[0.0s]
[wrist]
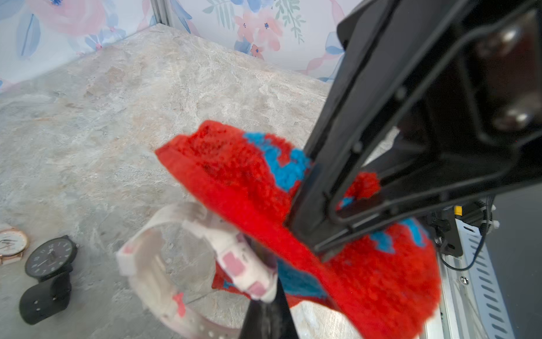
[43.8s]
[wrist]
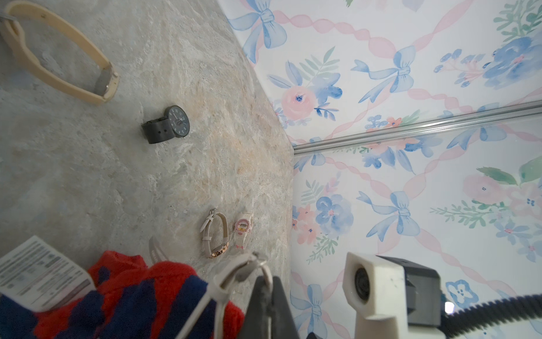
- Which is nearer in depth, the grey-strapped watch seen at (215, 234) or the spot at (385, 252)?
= grey-strapped watch seen at (215, 234)
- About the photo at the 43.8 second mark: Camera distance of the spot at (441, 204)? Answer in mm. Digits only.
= 605
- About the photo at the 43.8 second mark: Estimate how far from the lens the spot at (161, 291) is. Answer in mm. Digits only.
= 116
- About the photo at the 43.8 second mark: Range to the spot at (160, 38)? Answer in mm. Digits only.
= 270
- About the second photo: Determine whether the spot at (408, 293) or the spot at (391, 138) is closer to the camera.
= spot at (408, 293)
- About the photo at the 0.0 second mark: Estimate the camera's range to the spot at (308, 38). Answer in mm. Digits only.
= 524
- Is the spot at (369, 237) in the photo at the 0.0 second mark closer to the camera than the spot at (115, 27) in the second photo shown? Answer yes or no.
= Yes.
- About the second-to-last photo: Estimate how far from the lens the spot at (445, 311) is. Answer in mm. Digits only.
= 246
